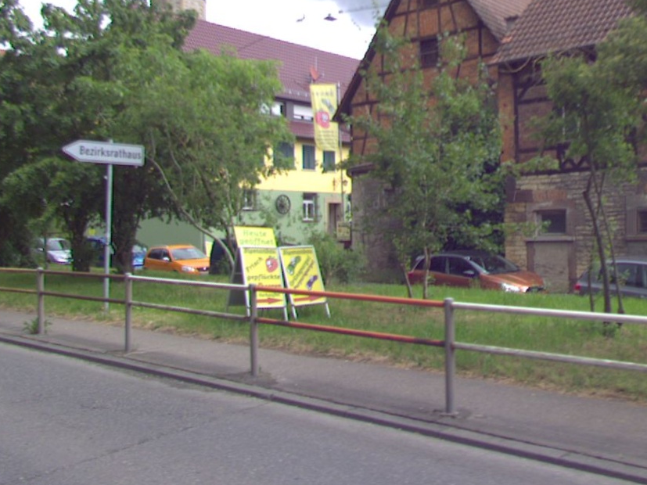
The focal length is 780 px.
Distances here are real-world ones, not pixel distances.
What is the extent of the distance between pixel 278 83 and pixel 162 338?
7.65 m

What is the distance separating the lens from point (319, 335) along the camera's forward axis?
9.46 m

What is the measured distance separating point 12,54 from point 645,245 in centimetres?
1593

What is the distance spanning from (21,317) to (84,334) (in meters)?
3.15

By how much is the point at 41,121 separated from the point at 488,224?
39.7ft

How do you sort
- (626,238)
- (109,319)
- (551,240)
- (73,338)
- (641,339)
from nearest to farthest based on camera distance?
(641,339), (73,338), (109,319), (626,238), (551,240)

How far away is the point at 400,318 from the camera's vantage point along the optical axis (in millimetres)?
10959

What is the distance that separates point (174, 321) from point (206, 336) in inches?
52.3

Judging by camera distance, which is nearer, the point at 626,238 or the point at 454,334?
the point at 454,334

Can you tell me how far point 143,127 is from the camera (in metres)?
16.7

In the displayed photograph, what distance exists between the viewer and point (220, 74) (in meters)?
16.4

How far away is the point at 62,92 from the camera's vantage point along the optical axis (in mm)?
19264

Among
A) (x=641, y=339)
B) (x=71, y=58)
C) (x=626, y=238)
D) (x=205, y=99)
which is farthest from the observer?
(x=626, y=238)

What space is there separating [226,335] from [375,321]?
2.00m

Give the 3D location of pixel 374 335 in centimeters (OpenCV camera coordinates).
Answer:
(62, 107, 924)

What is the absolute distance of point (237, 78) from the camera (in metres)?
17.0

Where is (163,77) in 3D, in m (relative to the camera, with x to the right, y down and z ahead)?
(-3.26, -3.33, 16.84)

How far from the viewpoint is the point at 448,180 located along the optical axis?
10.8 metres

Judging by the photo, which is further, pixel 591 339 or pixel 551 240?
pixel 551 240

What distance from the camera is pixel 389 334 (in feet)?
30.8

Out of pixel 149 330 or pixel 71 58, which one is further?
pixel 71 58

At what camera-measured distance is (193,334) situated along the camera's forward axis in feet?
34.9

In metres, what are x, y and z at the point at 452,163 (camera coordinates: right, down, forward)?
(1.87, -1.11, 11.11)
